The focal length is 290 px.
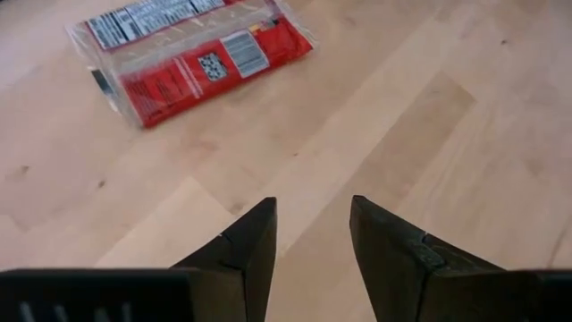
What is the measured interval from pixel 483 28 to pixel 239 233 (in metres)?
0.380

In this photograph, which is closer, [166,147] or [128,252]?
[128,252]

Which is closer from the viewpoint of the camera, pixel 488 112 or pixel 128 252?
pixel 128 252

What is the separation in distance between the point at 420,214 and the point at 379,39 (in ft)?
0.572

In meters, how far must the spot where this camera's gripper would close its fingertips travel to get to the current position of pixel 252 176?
0.125

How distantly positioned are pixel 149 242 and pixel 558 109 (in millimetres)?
420

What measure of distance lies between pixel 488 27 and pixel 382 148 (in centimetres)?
21.1

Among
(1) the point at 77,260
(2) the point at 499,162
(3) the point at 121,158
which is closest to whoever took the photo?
(1) the point at 77,260

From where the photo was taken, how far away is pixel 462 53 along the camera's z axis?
1.004 feet

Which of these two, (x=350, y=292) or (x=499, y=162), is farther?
(x=499, y=162)

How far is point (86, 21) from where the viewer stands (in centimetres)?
23.0

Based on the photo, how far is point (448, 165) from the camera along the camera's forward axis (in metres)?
0.265

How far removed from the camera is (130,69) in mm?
221

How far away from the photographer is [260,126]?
9.47 inches

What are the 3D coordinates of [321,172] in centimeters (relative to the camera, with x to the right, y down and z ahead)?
(2.7, 0.7, 24.0)

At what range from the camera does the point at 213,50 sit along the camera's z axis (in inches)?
9.36

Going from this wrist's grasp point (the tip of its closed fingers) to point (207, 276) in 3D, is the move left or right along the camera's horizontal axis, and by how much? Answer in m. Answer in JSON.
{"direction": "left", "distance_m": 0.022}

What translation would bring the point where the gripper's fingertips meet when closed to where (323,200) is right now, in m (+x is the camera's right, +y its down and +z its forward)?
(0.018, 0.011, 0.124)

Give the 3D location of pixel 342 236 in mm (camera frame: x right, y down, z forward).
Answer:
(43, 58, 229)

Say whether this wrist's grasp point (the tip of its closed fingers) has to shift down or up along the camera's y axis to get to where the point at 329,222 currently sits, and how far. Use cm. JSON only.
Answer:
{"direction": "down", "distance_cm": 2.7}

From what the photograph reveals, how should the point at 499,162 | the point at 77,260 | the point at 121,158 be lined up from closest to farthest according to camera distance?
the point at 77,260
the point at 121,158
the point at 499,162

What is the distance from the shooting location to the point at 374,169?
250 mm

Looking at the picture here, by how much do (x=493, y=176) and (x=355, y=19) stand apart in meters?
0.204

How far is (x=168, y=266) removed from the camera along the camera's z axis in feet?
0.656

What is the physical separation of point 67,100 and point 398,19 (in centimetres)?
31.3

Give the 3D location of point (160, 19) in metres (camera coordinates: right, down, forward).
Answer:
(-0.106, -0.119, 0.237)

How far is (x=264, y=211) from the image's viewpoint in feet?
0.300
